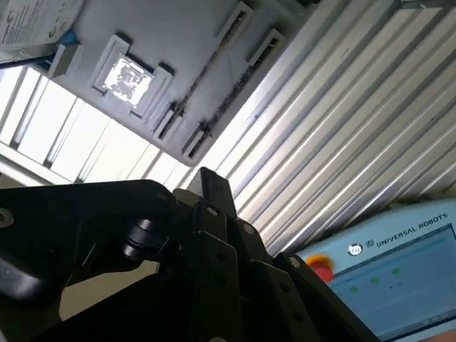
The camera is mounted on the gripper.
What's the actual width across the square silver processor at 128,80?
(A) 2.4 centimetres (B) 3.7 centimetres

(B) 3.7 centimetres

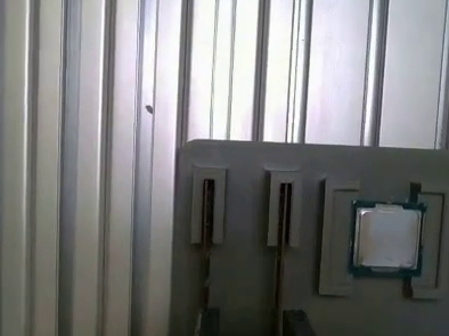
What's the actual width across the square silver processor chip at 386,236?
(A) 3.3 centimetres (B) 5.7 centimetres

(A) 3.3 centimetres

